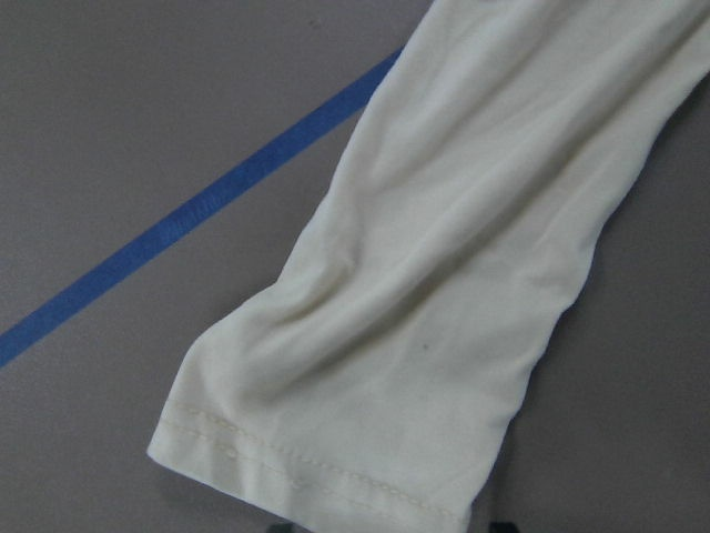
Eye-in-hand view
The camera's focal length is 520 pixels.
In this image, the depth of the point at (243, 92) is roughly 19 centimetres.
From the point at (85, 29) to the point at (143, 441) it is 16 centimetres.
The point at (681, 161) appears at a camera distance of 17 centimetres.
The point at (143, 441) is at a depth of 17 centimetres.
